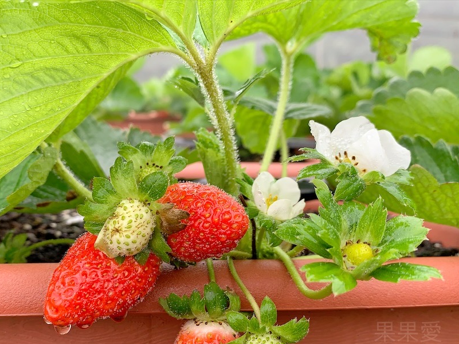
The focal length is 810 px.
Input: Pick the farther one: the green stem at <219, 119> or the ripe red strawberry at <96, 285>.
Output: Probably the green stem.
Input: Give me the range from the camera to the unripe white strawberry at <126, 229>.
Output: The camera is 25.1 cm from the unripe white strawberry at <126, 229>.
Input: The green stem at <219, 119> — how wide is it in reality?
Output: Just about 0.7 cm.
Input: Determine the physical width of the ripe red strawberry at <96, 285>.
Output: It's about 2.7 cm across.
